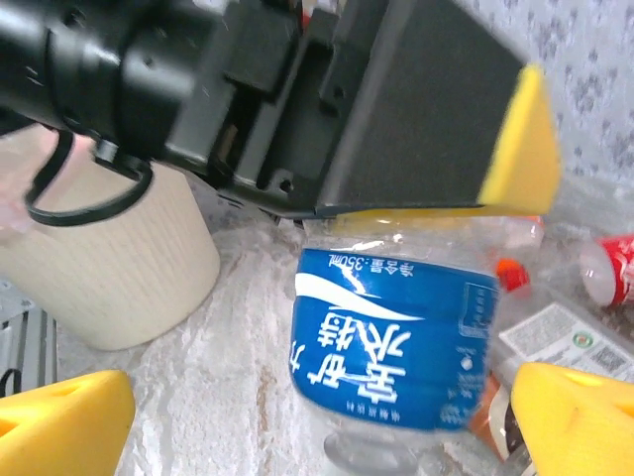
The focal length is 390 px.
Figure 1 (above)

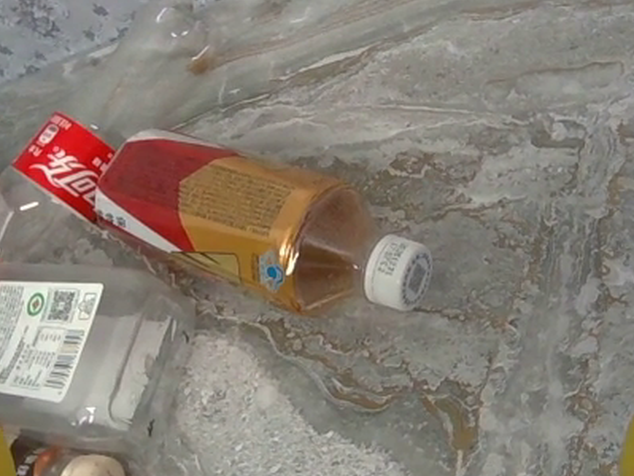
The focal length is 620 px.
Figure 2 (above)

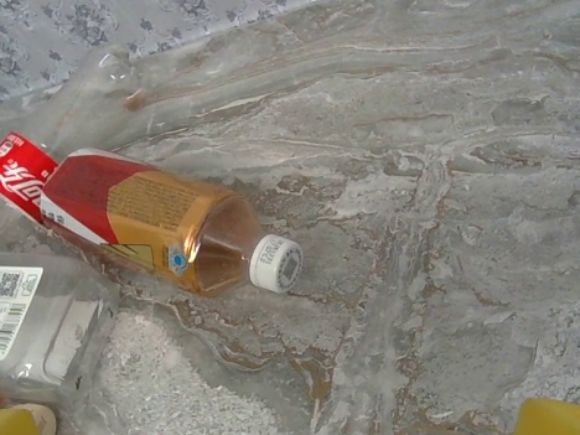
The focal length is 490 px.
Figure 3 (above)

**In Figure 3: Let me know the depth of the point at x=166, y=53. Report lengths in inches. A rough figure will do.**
About 19 inches

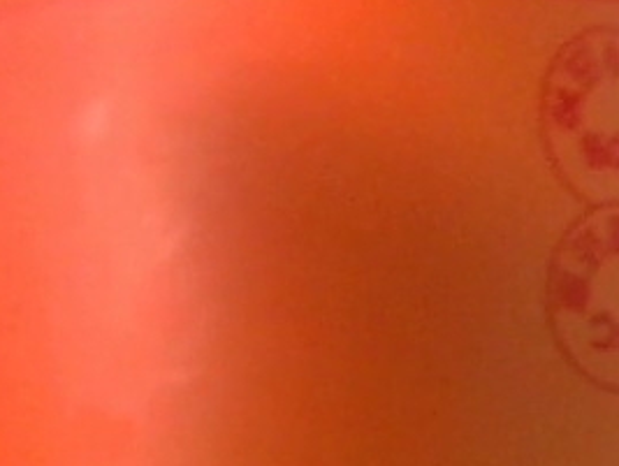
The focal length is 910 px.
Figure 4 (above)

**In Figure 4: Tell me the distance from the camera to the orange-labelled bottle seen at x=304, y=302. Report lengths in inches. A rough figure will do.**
About 2 inches

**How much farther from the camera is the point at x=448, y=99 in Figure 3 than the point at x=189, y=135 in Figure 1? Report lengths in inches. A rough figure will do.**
10 inches

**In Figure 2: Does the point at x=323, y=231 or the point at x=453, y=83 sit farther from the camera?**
The point at x=453, y=83

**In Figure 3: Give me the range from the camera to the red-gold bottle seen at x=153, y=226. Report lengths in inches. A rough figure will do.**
About 11 inches

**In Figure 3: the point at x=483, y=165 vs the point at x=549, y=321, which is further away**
The point at x=483, y=165

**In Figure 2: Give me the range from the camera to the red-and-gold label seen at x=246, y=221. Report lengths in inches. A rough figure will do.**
About 11 inches

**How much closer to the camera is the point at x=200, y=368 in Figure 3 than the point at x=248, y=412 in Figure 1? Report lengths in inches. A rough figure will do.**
3 inches

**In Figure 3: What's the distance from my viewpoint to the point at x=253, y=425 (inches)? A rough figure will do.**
About 10 inches

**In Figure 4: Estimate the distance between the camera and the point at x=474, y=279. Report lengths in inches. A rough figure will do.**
About 2 inches

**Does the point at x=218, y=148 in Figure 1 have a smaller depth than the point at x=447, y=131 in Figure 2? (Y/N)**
Y

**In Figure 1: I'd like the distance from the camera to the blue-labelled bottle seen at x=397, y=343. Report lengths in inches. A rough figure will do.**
About 4 inches

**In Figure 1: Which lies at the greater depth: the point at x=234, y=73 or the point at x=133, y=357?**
The point at x=133, y=357

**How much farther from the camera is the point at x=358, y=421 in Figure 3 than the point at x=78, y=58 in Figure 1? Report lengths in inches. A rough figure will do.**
5 inches

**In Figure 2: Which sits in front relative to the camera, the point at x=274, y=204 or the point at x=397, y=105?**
The point at x=274, y=204

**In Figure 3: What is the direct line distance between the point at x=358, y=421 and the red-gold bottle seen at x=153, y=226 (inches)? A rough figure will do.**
About 6 inches

